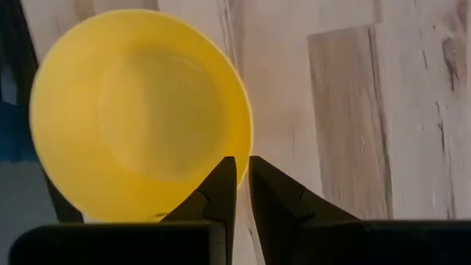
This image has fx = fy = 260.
how far is the yellow bowl at (139, 114) off the gripper centerline, left or right (centimeters)? Roughly is fine. Leave out the unit. Count right as positive. Answer: -7
If I'm looking through this camera, how far away is the yellow bowl at (139, 114) (centimeters)? Roughly is fine. Leave out the unit. Answer: 18
